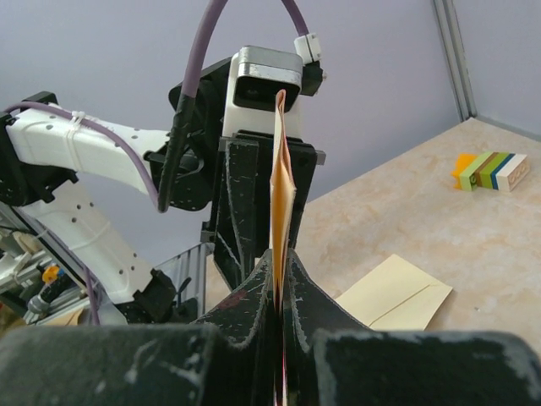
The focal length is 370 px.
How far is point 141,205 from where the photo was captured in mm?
879

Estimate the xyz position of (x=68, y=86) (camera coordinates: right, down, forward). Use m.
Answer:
(-0.402, -0.231, 0.747)

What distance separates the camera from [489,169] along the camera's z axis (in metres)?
0.598

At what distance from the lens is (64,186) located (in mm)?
499

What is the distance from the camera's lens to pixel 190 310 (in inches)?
28.34

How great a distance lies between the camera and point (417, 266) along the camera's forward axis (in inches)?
21.57

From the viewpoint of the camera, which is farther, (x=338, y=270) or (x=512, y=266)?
(x=338, y=270)

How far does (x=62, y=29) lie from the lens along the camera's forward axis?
70.4 cm

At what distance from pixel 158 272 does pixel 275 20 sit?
54.2 centimetres

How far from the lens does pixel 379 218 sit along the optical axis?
0.683m

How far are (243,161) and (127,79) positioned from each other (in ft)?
2.017

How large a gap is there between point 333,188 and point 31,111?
0.659 meters

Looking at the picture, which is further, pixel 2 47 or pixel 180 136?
pixel 2 47

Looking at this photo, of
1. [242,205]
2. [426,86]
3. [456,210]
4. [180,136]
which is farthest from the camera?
[426,86]

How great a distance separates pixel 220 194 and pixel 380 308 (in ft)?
1.149

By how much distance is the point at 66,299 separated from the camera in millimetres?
1024

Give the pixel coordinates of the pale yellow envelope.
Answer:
(393, 292)

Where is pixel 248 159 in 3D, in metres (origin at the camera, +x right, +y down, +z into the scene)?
(-0.014, -0.030, 0.250)

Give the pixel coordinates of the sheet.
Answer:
[281, 182]
